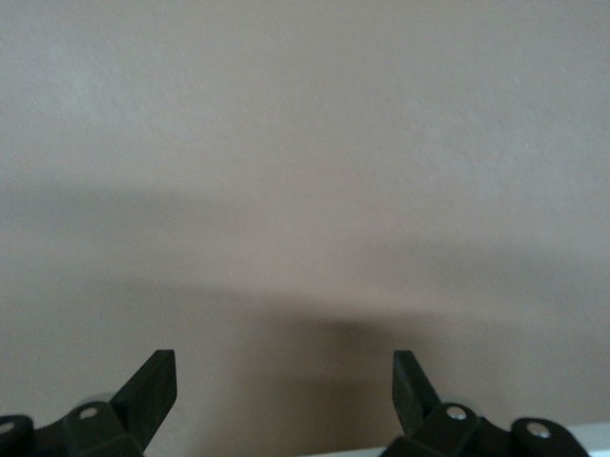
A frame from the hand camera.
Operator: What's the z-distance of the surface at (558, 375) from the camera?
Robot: 27.1 centimetres.
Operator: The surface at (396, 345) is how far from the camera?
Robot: Maybe 26.7 centimetres.
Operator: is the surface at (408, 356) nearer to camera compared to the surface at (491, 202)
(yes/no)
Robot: Yes.
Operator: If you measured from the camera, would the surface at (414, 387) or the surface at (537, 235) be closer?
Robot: The surface at (414, 387) is the nearer one.
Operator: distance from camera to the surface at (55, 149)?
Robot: Approximately 24.6 centimetres.
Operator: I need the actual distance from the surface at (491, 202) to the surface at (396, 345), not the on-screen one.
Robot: The distance is about 12.0 centimetres.
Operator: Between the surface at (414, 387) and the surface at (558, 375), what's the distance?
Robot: That's roughly 22.0 centimetres.
